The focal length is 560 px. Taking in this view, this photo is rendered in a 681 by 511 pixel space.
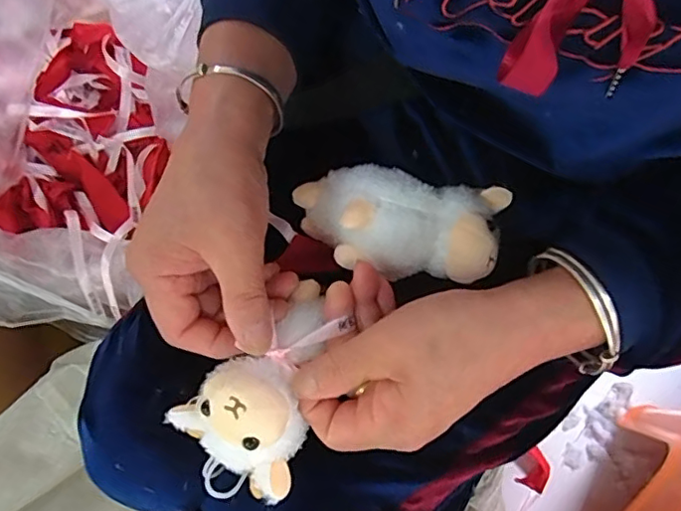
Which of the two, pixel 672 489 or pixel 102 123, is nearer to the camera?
pixel 672 489

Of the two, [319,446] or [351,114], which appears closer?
[319,446]

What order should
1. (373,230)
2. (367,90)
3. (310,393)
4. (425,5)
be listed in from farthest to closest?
(367,90)
(373,230)
(310,393)
(425,5)

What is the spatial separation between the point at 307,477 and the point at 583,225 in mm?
200

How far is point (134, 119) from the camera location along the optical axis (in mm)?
585

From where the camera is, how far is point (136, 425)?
32.3cm

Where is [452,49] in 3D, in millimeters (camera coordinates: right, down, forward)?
(57, -105, 282)

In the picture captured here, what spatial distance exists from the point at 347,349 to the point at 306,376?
0.098 ft

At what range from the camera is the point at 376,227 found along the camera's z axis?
32.2 cm

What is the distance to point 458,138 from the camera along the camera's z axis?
35.3 centimetres

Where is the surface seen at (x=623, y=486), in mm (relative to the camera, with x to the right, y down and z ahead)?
(360, 294, 696)

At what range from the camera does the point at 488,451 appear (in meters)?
0.34

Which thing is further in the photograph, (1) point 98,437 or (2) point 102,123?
(2) point 102,123

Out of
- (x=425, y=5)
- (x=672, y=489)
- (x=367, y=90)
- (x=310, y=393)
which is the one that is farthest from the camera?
(x=672, y=489)

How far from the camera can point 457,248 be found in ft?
1.08

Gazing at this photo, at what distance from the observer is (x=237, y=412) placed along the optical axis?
0.896ft

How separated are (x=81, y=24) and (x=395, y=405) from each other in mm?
499

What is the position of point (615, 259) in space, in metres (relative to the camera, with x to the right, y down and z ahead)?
(0.139, 0.002, 0.276)

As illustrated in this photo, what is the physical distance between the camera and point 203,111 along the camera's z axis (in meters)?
0.30

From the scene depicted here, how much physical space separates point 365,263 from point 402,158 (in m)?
0.09

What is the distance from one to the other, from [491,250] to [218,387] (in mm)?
169

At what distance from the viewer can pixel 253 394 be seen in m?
0.28

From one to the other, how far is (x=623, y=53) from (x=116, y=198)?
491 millimetres
